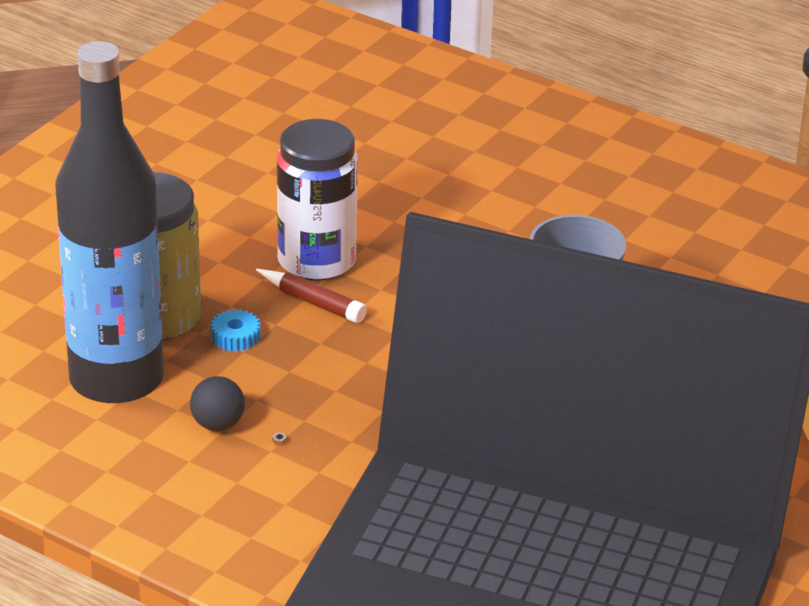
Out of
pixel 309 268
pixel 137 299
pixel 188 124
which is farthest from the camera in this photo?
pixel 188 124

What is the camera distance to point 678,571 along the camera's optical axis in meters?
1.87

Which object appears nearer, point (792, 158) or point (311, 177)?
point (311, 177)

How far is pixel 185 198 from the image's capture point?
2.04 m

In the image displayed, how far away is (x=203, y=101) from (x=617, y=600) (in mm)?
759

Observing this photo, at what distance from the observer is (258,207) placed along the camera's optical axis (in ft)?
7.39

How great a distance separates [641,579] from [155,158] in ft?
2.25

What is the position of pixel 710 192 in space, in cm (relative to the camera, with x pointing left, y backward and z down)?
(-27.3, -228.8, -9.8)

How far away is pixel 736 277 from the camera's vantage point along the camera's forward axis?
2186mm

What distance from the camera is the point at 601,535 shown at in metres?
1.90

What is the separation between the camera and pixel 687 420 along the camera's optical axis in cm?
188.2

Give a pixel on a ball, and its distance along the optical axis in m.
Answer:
(217, 403), 1.978 m

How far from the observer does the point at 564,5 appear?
14.305 feet

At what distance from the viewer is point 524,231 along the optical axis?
2233 mm

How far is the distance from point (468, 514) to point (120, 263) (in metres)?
0.33

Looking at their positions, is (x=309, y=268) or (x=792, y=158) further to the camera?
(x=792, y=158)

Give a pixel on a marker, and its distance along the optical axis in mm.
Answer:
(317, 295), 2127 mm

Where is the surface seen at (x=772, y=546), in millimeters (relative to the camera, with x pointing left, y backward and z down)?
(-271, -1892, 180)

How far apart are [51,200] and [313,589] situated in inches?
22.06
